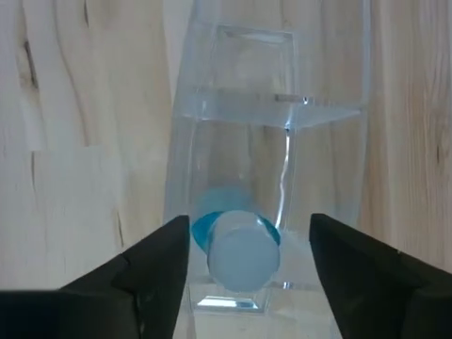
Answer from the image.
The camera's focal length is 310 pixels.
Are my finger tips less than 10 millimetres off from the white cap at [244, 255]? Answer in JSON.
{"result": false}

